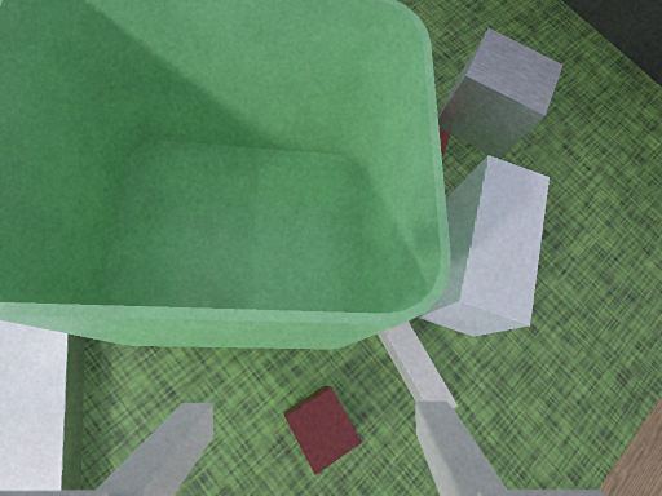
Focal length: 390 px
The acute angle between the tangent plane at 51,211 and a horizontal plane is 90 deg.
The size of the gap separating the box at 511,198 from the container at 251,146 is 54 millimetres.
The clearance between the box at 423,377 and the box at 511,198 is 21 millimetres.
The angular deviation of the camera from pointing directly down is 20 deg.
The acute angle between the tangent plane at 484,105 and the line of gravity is 0 deg.
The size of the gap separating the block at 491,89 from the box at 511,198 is 80 millimetres.
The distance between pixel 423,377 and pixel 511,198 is 182 millimetres.
